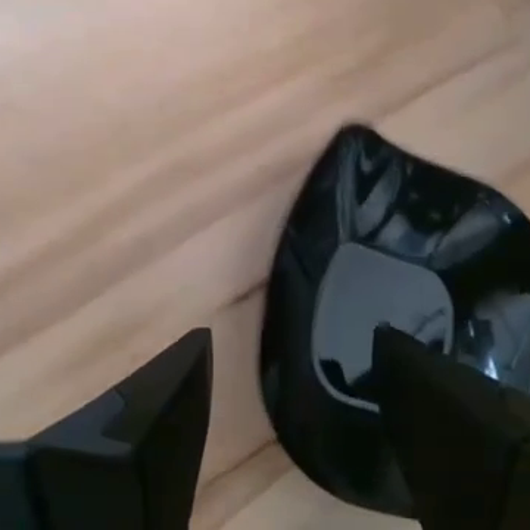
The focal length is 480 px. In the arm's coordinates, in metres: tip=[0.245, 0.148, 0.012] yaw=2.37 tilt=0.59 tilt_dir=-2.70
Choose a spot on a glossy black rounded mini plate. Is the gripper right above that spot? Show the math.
Glossy black rounded mini plate: at (414, 252)
Going straight down, the gripper lands at: (281, 354)
Gap right in the image ≈ 0.035 m
Gap up in the image ≈ 0.026 m
Image right, in the arm's axes = (cos(yaw), sin(yaw)) = (cos(2.37), sin(2.37)) = (-0.717, 0.697)
Image up, in the arm's axes = (-sin(yaw), cos(yaw)) = (-0.697, -0.717)
Move = gap right × image right + gap up × image up = 0.035 × (-0.717, 0.697) + 0.026 × (-0.697, -0.717) = (-0.043, 0.006) m
Target = tip + move = (0.245, 0.148) + (-0.043, 0.006) = (0.202, 0.154) m
Length of the move = √((-0.043)² + 0.006²) = 0.043 m
Lined up (within 0.02 m)? 0.043 ≥ 0.02, so no
